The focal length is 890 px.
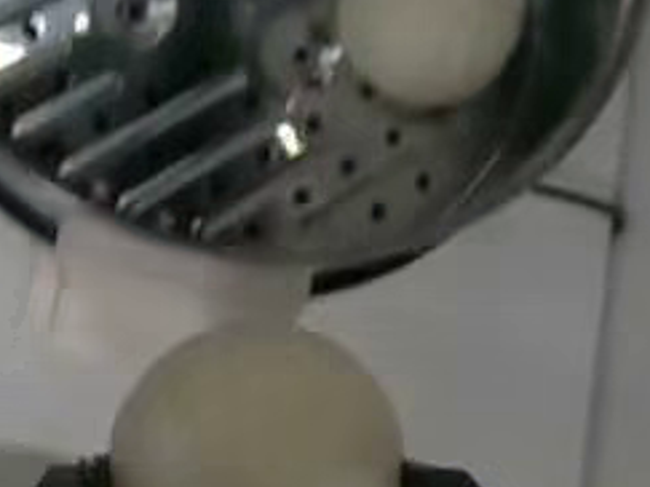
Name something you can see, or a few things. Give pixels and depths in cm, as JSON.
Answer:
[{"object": "held baozi", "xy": [250, 445], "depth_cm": 22.5}]

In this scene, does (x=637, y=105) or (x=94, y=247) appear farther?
(x=637, y=105)

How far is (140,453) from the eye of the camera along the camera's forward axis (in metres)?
0.226

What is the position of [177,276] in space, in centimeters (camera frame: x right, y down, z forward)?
(-4.7, 1.1, 27.8)

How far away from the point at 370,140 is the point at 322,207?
1.43 inches

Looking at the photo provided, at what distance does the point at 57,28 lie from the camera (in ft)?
1.130

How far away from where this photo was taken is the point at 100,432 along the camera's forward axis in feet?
1.487

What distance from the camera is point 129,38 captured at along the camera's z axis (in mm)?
352

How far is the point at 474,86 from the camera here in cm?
36.9

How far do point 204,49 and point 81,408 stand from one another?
205 millimetres

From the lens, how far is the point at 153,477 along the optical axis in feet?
0.735

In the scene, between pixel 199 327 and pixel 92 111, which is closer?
pixel 199 327

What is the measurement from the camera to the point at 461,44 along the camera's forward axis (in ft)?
1.157

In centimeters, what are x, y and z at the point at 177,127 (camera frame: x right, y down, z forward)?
(-6.0, -4.6, 35.2)

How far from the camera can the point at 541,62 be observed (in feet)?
1.246

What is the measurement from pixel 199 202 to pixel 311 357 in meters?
0.131

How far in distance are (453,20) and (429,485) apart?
19.3 cm

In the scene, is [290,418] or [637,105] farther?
[637,105]
